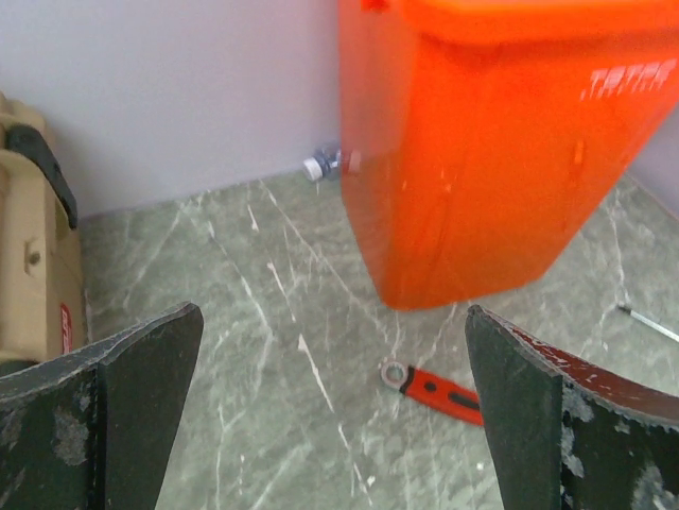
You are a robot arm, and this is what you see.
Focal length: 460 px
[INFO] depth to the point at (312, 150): 710 millimetres
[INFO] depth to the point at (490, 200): 416 millimetres
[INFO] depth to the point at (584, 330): 559 millimetres
